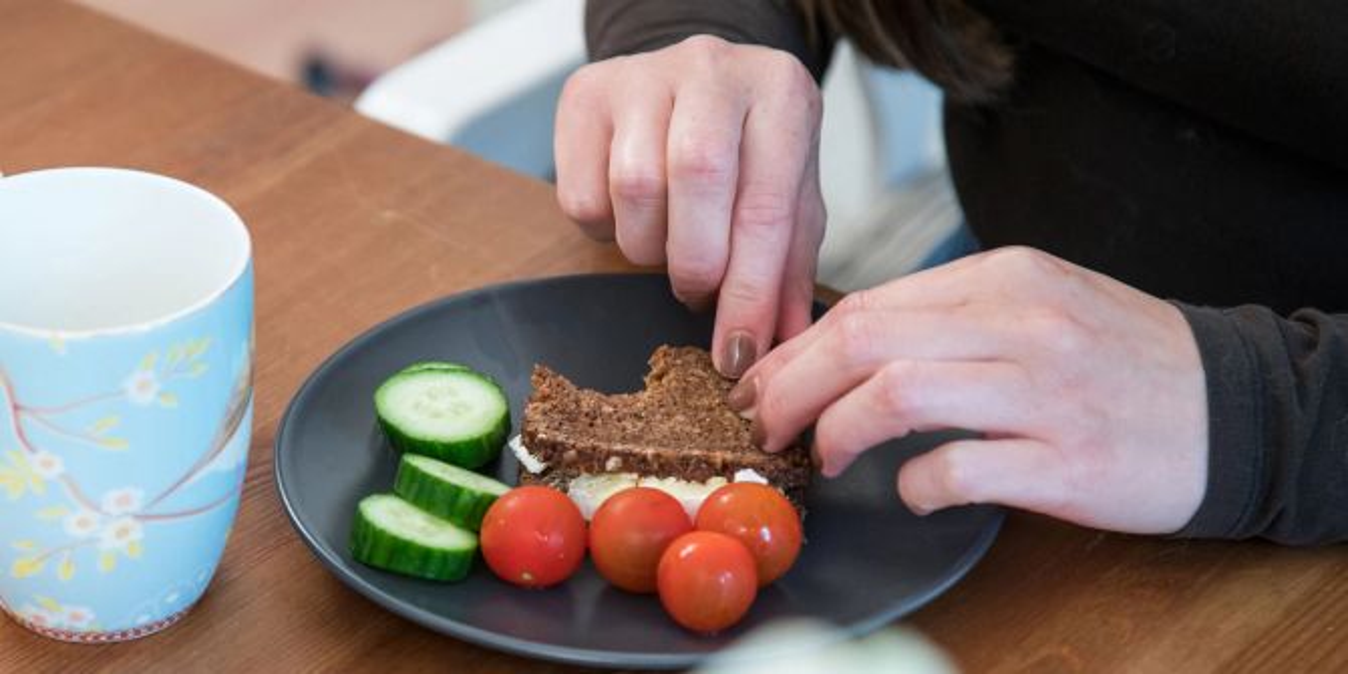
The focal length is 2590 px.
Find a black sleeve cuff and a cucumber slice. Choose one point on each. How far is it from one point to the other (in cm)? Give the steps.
Black sleeve cuff: pixel (1226, 425), depth ~ 80.2 cm
Cucumber slice: pixel (443, 413), depth ~ 82.5 cm
Gap in the image plane ~ 24.4 cm
Depth gap = 82.5 - 80.2 = 2.3 cm
Distance = sqrt(gap in the image plane**2 + depth gap**2) = sqrt(24.4**2 + 2.3**2) = 24.5 cm
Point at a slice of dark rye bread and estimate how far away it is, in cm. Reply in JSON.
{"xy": [652, 429], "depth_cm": 83.5}
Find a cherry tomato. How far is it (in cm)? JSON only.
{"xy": [755, 526], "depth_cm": 77.5}
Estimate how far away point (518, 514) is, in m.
0.774
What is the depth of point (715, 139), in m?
0.879
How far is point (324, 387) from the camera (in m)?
0.849
